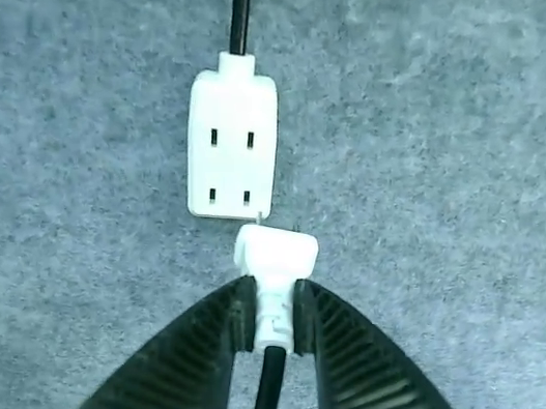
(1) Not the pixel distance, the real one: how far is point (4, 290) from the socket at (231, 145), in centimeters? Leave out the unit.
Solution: 12.9
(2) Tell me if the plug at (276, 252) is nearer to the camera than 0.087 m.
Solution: no
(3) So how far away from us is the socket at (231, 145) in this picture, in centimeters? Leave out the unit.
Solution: 16.0
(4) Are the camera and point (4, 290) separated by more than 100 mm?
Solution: yes
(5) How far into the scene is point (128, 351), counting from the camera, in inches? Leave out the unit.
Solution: 8.9
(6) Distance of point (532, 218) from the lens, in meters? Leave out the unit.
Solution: 0.185
